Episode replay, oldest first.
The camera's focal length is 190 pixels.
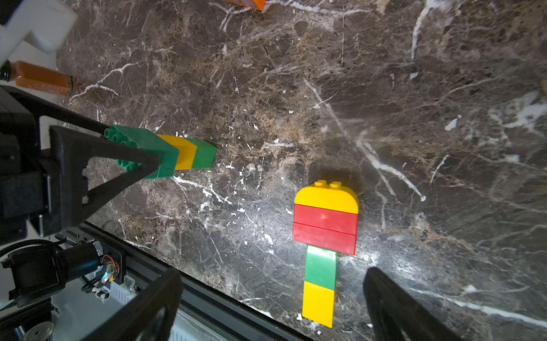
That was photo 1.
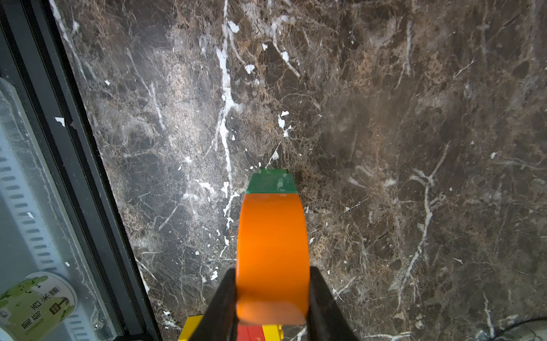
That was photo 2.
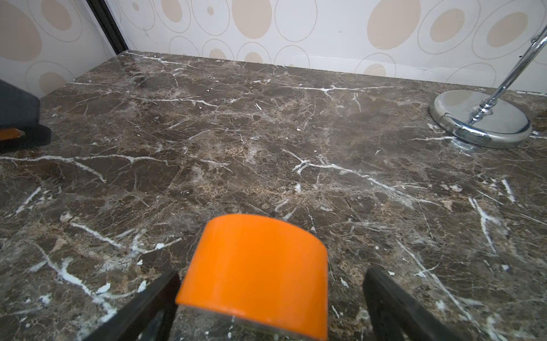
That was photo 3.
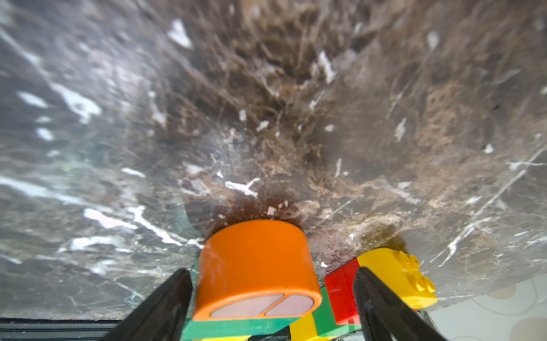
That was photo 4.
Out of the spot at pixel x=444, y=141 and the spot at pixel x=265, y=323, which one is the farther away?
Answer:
the spot at pixel x=265, y=323
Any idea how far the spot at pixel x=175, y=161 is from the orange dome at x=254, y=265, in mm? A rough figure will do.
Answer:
about 52 mm
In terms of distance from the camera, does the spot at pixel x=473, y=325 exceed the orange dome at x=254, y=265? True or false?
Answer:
true
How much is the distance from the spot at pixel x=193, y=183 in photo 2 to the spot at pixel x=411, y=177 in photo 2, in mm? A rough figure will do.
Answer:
about 265 mm
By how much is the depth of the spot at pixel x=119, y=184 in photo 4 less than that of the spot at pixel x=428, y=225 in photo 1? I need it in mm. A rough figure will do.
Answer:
111 mm
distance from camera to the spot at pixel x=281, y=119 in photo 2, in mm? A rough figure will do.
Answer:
about 216 mm
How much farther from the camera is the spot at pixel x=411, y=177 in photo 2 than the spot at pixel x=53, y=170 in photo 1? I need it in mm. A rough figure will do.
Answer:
115 mm
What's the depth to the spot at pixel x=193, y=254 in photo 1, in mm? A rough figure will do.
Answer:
about 323 mm
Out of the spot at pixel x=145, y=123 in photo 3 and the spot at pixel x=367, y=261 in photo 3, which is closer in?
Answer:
the spot at pixel x=367, y=261 in photo 3
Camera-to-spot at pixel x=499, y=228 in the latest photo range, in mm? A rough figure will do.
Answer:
about 154 mm
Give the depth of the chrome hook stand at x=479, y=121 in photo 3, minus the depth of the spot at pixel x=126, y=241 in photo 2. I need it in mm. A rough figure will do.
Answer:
71 mm
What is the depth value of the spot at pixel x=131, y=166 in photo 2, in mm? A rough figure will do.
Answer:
about 230 mm
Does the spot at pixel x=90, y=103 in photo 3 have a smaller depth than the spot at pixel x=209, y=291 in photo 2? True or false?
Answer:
false
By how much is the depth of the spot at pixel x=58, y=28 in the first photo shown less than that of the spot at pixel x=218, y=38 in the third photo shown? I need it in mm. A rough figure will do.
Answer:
426 mm
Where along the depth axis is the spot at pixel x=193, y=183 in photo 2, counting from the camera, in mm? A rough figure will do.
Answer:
about 235 mm
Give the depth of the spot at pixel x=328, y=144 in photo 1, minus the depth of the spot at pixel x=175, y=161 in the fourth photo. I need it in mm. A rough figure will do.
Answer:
151 mm
